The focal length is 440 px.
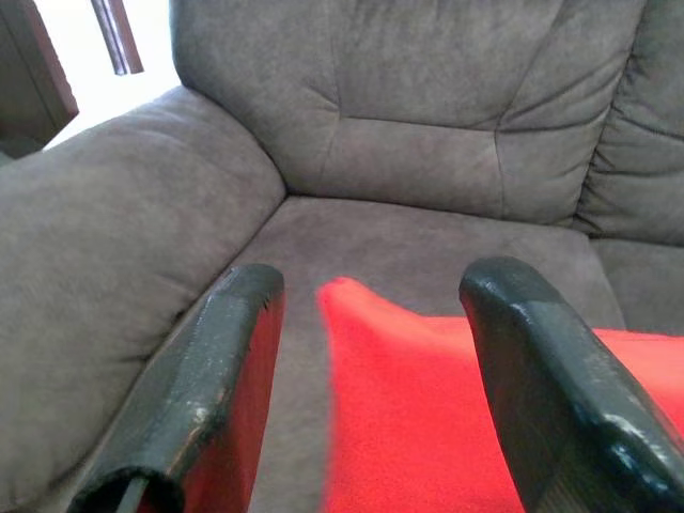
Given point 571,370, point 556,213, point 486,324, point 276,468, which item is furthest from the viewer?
point 556,213

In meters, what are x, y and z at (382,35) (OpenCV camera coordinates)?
(0.052, -0.299, 0.586)

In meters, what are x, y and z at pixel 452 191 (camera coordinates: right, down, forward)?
(0.158, -0.092, 0.628)

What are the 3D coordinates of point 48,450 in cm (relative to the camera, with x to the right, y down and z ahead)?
(-23.1, 15.3, 33.6)

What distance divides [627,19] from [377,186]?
37.9cm

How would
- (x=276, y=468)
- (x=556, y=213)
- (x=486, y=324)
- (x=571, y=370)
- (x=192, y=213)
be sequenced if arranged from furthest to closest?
(x=556, y=213), (x=192, y=213), (x=276, y=468), (x=486, y=324), (x=571, y=370)

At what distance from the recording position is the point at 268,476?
1.140 feet

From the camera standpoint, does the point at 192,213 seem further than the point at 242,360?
Yes

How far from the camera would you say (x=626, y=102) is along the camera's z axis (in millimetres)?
564

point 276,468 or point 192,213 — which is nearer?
point 276,468

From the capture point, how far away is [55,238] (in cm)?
40.9

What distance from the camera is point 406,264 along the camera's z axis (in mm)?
532

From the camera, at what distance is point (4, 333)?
34.2cm

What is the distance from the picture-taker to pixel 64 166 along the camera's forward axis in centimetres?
49.1

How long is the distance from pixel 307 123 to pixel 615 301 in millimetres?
471

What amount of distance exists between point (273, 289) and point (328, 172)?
58.6cm

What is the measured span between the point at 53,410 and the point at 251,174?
1.305 ft

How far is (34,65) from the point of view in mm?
1094

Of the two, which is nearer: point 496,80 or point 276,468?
point 276,468

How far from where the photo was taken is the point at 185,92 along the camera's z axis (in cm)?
71.0

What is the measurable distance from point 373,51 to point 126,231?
0.396 metres

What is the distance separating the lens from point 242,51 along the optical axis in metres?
0.634

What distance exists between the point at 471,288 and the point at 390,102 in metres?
0.560
